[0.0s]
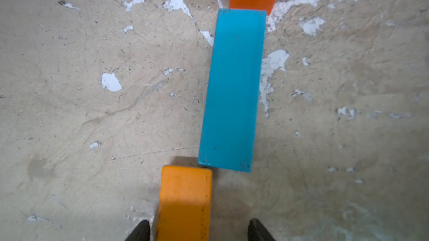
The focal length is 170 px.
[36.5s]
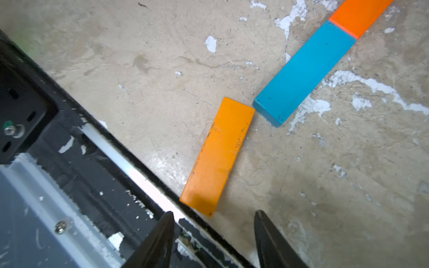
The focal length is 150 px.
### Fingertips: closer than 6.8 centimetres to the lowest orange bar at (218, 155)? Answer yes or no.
Yes

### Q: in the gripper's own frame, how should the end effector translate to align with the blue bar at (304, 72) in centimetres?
Right by 7.3 centimetres, up by 7.5 centimetres

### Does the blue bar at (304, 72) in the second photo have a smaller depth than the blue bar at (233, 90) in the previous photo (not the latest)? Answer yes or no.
No

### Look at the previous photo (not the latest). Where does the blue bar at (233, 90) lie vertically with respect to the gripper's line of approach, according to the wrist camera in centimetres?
Up by 6.7 centimetres

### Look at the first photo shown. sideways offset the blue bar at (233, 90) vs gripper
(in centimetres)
Right by 2.0 centimetres

